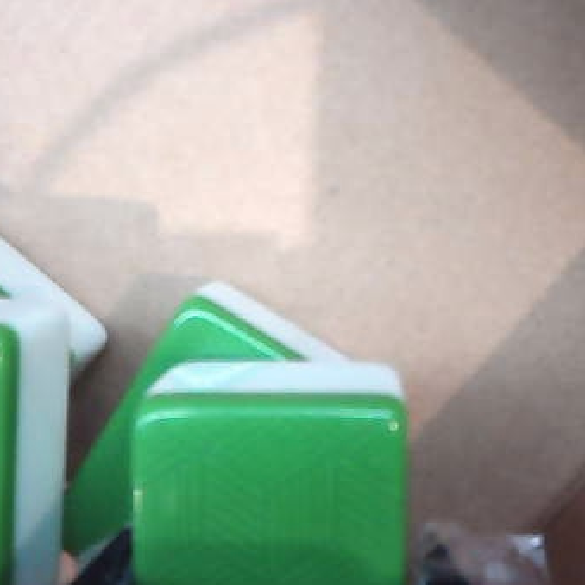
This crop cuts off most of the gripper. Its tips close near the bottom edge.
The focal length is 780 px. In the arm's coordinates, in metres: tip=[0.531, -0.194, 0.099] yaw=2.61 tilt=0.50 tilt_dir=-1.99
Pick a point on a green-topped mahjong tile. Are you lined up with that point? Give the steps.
Green-topped mahjong tile: pixel (273, 508)
Spot straight below the gripper: (278, 562)
Gap right in the picture ≈ 0.001 m
Gap up in the picture ≈ 0.009 m
Picture right, in the arm's axes = (cos(yaw), sin(yaw)) = (cos(2.61), sin(2.61)) = (-0.862, 0.507)
Picture up, in the arm's axes = (-sin(yaw), cos(yaw)) = (-0.507, -0.862)
Move = gap right * picture right + gap up * picture up = 0.001 * (-0.862, 0.507) + 0.009 * (-0.507, -0.862) = (-0.005, -0.007) m
Target = tip + move = (0.531, -0.194) + (-0.005, -0.007) = (0.526, -0.201) m
Length of the move = sqrt((-0.005)^2 + (-0.007)^2) = 0.009 m
Lined up (within 0.02 m)? 0.009 < 0.02, so yes
